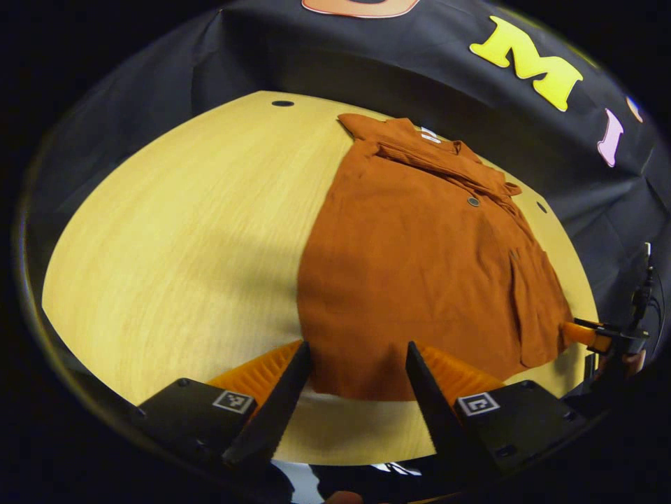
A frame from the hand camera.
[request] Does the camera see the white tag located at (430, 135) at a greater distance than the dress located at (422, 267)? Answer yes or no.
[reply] Yes
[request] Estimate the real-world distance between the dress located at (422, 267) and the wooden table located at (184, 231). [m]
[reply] 0.239 m
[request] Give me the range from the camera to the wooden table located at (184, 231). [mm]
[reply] 179 mm
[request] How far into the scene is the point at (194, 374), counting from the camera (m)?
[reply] 0.114 m
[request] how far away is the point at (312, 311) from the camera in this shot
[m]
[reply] 0.165 m
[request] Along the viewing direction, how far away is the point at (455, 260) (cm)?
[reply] 22.7 cm
